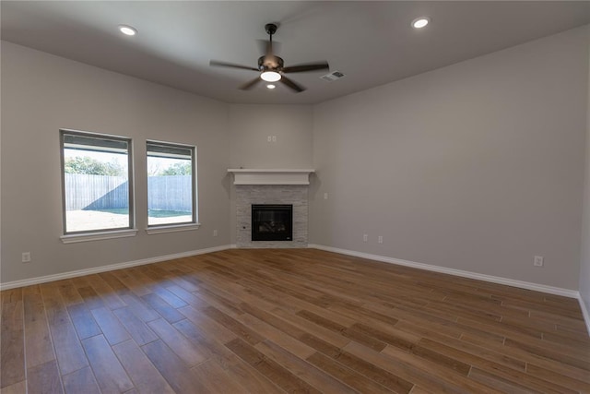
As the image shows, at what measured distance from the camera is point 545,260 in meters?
3.03

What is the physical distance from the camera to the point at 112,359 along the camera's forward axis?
1.83 meters

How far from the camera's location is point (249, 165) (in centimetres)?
538

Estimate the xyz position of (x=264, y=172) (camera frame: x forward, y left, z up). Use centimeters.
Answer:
(521, 63, 51)

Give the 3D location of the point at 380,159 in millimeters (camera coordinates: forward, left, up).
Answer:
(4441, -1483, 657)

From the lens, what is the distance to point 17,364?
69.4 inches

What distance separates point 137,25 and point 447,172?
14.1 ft

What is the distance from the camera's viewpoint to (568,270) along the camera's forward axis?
291 cm

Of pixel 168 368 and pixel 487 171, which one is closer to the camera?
pixel 168 368

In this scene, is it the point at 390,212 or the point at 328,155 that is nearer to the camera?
the point at 390,212

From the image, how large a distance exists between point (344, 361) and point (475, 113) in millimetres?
3520

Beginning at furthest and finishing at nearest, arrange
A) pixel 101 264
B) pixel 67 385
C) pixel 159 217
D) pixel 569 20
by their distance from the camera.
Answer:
pixel 159 217 → pixel 101 264 → pixel 569 20 → pixel 67 385

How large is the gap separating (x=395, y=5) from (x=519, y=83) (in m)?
1.97

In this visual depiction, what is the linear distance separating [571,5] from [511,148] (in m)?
1.44

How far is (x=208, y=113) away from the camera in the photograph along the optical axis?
500 cm

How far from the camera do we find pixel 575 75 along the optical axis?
283 centimetres

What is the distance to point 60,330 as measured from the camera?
86.4 inches

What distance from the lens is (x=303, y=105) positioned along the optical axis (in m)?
5.39

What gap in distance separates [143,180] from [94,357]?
2.96 metres

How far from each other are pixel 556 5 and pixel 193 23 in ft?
11.8

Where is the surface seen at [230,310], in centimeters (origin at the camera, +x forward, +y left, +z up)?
(257, 64, -114)

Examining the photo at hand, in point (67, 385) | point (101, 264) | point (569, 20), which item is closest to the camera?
point (67, 385)

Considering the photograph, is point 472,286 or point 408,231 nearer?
point 472,286
